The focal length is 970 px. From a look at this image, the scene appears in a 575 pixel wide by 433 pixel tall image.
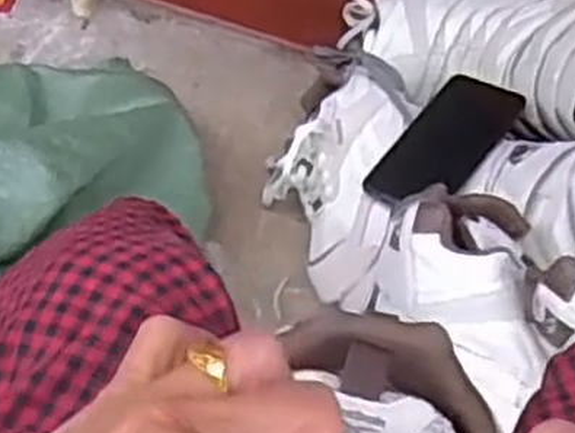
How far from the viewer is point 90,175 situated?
70.8 centimetres

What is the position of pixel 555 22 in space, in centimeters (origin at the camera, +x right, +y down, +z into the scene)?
(23.8, -17.4, 88.1)

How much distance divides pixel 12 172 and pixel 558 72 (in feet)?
1.56

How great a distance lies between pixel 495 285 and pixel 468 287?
0.02 m

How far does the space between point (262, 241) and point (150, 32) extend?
30.4cm

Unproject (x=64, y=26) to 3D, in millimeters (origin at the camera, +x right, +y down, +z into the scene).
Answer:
(-261, -222, 1105)

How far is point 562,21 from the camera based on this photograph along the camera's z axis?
0.88 metres

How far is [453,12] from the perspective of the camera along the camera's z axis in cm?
92.0

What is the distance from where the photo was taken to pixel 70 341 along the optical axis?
0.38 m

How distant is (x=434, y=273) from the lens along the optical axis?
0.70 metres

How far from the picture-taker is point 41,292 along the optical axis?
0.39 m

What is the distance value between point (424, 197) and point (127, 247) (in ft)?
1.18

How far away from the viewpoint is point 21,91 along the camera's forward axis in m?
0.87

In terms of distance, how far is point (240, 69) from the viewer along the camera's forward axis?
3.463ft

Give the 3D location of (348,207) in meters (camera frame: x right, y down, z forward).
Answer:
(0.053, -0.008, 0.861)

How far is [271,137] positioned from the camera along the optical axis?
1009mm
